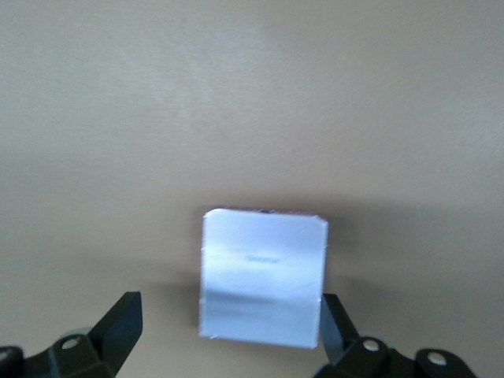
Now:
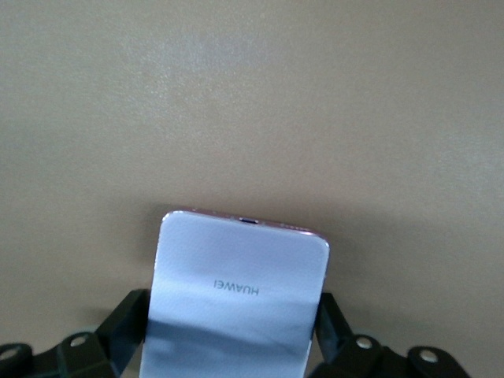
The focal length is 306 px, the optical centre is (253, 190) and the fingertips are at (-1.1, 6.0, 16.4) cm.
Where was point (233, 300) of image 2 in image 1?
[260, 269]
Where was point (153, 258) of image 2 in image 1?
[201, 244]
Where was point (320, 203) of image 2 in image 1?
[324, 193]
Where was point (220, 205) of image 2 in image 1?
[245, 202]
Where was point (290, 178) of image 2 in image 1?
[297, 176]
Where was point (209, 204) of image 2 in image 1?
[237, 201]
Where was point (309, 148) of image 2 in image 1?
[308, 152]
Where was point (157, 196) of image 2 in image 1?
[197, 200]
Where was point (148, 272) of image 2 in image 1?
[199, 254]
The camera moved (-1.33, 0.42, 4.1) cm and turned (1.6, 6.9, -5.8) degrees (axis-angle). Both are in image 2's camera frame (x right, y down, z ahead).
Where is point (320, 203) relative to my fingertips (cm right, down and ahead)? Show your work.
In image 1: (324, 193)
Lens distortion: small
Corrected for the turn = (324, 193) rotated by (-1.6, -6.9, 5.8) degrees = (285, 207)
Parallax in x = 285 - 320 = -35 px
Pixels from centre = 285 - 253 = 32 px
Depth = (focal length * move right - pixels from centre * move ahead) / parallax = (306 * (-1.33) - 32 * 4.1) / (-35) = (-406.98 - 131.2) / (-35) = -538.18 / (-35) = 15.4 cm
Right of the camera = (x - centre x) * depth / focal length = (320 - 253) * 15.4 / 306 = 3.4 cm
Down from the camera = (y - centre y) * depth / focal length = (203 - 190) * 15.4 / 306 = 0.7 cm
Offset = (right, down, depth) - fingertips = (3.4, 0.7, 15.4) - (-1.1, 6.0, 16.4) = (4.5, -5.3, -1.0) cm
Between the fingers? no
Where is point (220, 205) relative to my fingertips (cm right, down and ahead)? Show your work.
In image 1: (245, 202)
Lens distortion: small
Corrected for the turn = (245, 202) rotated by (-1.6, -6.9, 5.8) degrees = (206, 208)
Parallax in x = 206 - 220 = -14 px
Pixels from centre = 206 - 253 = -47 px
Depth = (focal length * move right - pixels from centre * move ahead) / parallax = (306 * (-1.33) - (-47) * 4.1) / (-14) = (-406.98 - (-192.7)) / (-14) = -214.28 / (-14) = 15.3 cm
Right of the camera = (x - centre x) * depth / focal length = (220 - 253) * 15.3 / 306 = -1.7 cm
Down from the camera = (y - centre y) * depth / focal length = (205 - 190) * 15.3 / 306 = 0.8 cm
Offset = (right, down, depth) - fingertips = (-1.7, 0.8, 15.3) - (-1.1, 6.0, 16.4) = (-0.6, -5.2, -1.1) cm
Between the fingers? no
